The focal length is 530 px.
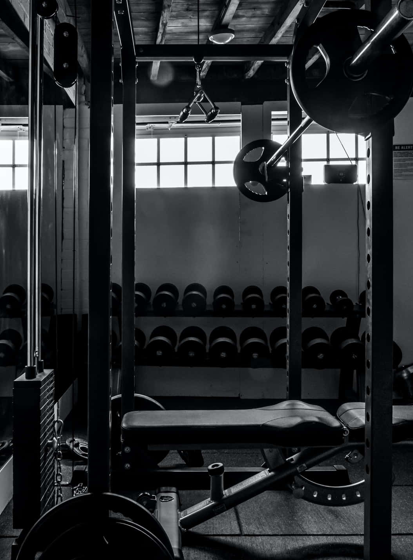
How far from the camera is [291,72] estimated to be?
1.29 meters

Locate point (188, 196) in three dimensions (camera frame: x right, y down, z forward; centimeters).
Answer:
(-15, -70, 440)

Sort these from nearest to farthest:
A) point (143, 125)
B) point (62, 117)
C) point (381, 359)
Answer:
1. point (381, 359)
2. point (62, 117)
3. point (143, 125)

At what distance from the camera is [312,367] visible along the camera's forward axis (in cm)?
377

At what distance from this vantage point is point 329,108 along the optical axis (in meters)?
1.31

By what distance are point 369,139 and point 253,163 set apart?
1.27 metres

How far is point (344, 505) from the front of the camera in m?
2.04

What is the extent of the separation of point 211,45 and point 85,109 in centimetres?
229

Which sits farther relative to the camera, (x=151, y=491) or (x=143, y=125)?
(x=143, y=125)

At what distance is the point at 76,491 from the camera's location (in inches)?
90.3

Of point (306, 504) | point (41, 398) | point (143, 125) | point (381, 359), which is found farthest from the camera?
point (143, 125)

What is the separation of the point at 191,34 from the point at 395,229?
7.33 ft

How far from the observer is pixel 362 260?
437 cm

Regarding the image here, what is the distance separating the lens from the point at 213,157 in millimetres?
4766

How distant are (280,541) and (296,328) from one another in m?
0.85

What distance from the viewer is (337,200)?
4.33 m

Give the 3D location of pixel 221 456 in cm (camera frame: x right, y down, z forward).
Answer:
(8, 100, 303)

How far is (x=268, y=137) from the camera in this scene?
14.4 ft

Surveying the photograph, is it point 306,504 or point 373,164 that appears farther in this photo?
point 306,504

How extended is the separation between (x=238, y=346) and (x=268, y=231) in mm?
986

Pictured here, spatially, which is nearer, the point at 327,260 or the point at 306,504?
the point at 306,504

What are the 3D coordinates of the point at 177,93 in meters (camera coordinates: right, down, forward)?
(-0.25, -1.58, 4.41)

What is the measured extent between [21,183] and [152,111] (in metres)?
2.22
